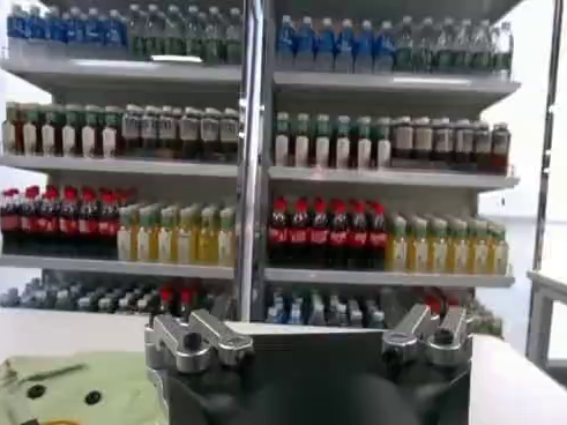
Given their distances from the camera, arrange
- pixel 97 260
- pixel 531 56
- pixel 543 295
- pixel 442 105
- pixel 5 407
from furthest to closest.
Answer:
pixel 531 56 > pixel 442 105 > pixel 97 260 > pixel 543 295 > pixel 5 407

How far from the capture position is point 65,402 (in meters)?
0.380

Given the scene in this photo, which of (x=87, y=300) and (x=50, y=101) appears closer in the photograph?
(x=87, y=300)

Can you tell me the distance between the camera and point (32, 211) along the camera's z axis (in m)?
1.394

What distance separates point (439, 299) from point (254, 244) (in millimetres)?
737

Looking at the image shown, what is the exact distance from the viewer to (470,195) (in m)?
1.667

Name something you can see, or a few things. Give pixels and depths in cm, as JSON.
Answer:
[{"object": "shirt", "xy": [50, 392], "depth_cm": 39.6}]

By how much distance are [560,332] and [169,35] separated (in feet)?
7.710

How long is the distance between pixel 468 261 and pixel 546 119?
539 mm

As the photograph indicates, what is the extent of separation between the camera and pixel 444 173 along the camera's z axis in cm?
135.4

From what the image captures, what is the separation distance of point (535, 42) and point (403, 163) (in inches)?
41.35

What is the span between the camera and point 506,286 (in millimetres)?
1324

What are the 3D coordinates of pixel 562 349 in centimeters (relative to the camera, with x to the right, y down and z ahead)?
(150.1, 73.3, 196.5)

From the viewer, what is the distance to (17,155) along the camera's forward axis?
4.586ft

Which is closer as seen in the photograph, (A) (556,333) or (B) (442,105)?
(B) (442,105)

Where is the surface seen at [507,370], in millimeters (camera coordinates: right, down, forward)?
(306, 215, 502)

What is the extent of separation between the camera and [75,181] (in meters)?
1.696

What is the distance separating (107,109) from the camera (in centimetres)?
141.8
